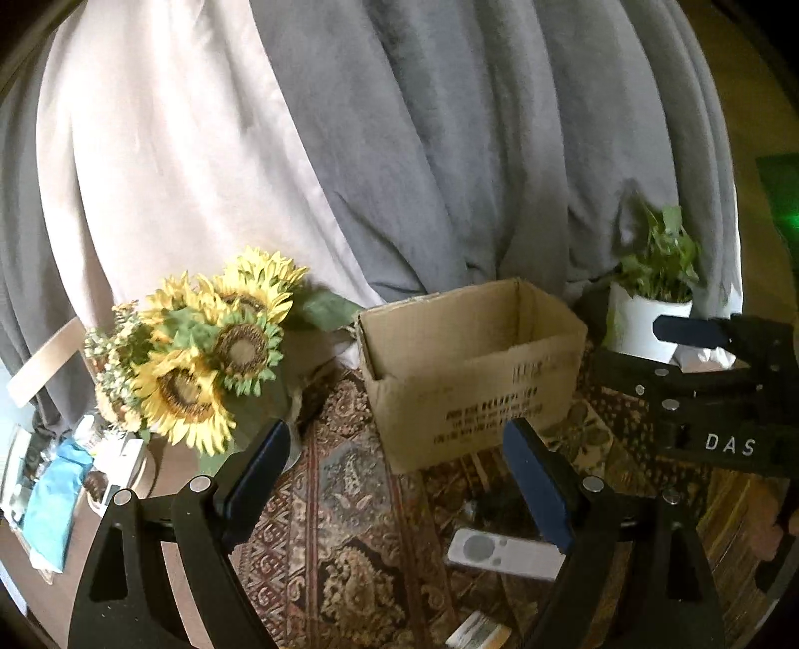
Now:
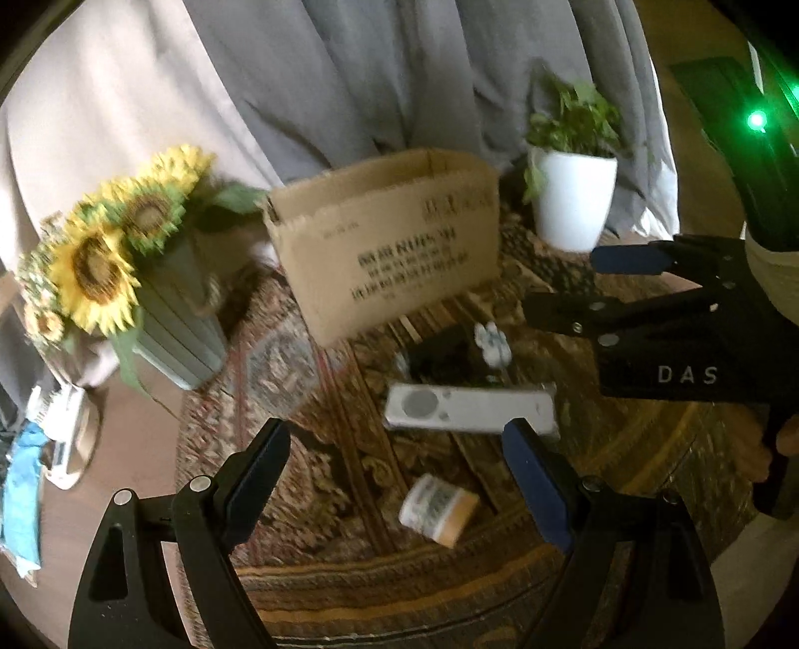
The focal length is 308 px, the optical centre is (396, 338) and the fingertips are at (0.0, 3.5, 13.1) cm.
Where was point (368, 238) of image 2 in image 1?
[459, 399]
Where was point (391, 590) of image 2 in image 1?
out of view
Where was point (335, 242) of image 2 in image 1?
[429, 401]
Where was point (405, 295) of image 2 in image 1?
[481, 439]
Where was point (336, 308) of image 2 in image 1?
[416, 447]
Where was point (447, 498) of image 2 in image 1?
[488, 632]
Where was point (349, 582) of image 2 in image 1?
out of view
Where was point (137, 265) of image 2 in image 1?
[230, 403]
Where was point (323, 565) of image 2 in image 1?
out of view
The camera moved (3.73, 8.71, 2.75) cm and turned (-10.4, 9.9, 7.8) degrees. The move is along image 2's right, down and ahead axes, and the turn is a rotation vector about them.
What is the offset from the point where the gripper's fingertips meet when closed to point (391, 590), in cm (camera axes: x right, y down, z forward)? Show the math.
In image 1: out of view, so can't triangulate
Estimated depth: about 15.2 cm
Right of the camera: about -0.3 cm
Down from the camera: about 16.6 cm
Offset = (right, down, depth) - fingertips = (-0.3, 16.6, 15.2) - (0.0, 3.5, 13.1) = (-0.3, 13.1, 2.1) cm
Between the fingers? no
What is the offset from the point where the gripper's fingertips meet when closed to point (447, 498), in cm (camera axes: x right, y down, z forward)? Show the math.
In image 1: (488, 632)
Lens distortion: too large to triangulate
Estimated depth: about 16.3 cm
Right of the camera: about 3.1 cm
Down from the camera: about 9.5 cm
Offset = (right, down, depth) - fingertips = (3.1, 9.5, 16.3) - (0.0, 3.5, 13.1) = (3.1, 6.0, 3.2) cm
Between the fingers? no
